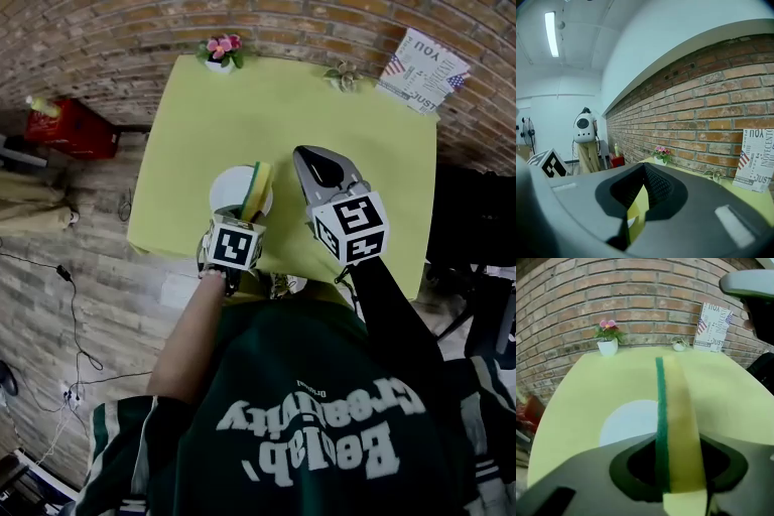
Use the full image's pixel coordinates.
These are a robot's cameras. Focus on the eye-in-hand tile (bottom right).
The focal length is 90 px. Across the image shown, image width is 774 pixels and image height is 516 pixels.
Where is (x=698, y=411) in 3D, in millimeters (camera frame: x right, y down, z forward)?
(120, 58, 192)

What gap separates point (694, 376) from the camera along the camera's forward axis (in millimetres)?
285

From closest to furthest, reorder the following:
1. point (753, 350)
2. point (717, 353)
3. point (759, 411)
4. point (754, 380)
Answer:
point (759, 411)
point (754, 380)
point (717, 353)
point (753, 350)

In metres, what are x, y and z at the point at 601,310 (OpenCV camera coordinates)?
(-0.219, -0.338, 0.365)

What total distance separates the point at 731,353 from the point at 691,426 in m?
0.817

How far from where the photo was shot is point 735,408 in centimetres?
17.3

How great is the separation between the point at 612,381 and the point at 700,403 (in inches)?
10.27

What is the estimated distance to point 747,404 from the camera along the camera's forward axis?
17.2 centimetres

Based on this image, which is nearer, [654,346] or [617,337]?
[617,337]

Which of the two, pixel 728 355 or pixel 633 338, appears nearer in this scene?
pixel 633 338

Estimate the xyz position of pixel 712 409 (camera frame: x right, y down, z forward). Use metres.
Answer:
(0.160, 0.058, 0.187)

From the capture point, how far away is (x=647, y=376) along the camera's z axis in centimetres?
30.4

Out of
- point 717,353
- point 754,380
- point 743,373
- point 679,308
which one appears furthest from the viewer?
point 717,353

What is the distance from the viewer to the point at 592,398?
25.7cm

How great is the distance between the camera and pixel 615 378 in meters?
0.309

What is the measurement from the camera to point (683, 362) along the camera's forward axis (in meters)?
0.354

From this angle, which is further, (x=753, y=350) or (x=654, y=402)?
(x=753, y=350)

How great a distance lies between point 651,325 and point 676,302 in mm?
167

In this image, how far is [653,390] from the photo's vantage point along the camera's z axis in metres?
0.257

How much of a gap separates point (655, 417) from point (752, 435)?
0.770ft

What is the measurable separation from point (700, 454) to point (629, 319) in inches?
20.56

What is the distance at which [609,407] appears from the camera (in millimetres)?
229

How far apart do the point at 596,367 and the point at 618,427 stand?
28.1 centimetres
